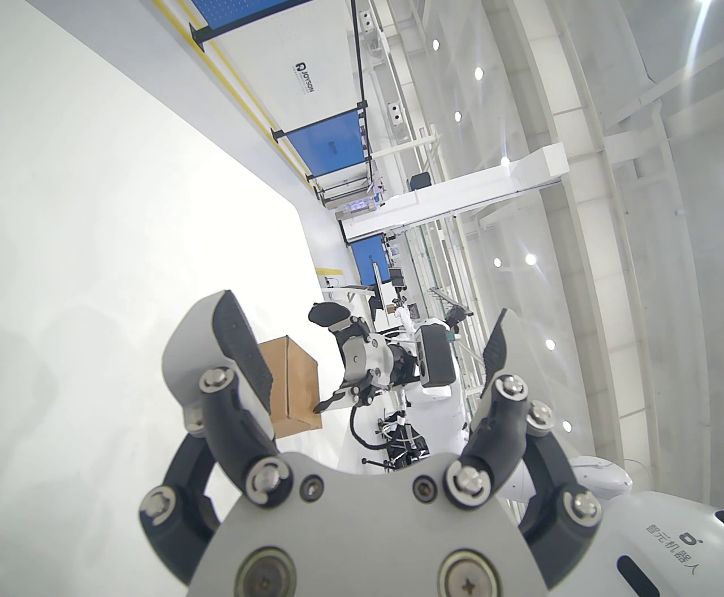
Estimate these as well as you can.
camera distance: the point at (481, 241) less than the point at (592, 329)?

Nope.

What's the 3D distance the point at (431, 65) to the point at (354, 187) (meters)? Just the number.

3.05

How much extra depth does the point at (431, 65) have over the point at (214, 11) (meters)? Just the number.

3.69

